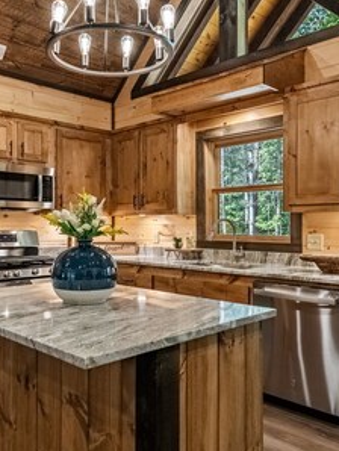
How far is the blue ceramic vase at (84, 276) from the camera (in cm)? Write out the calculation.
Edge pixels: (51, 274), (117, 274)
Real size ≈ 29.3 cm
Size in pixels = 117 − 51 = 66 px
Focal length ≈ 470 px
Distance = focal length × real size / size in pixels = 470 × 29.3 / 66 = 208.7 cm
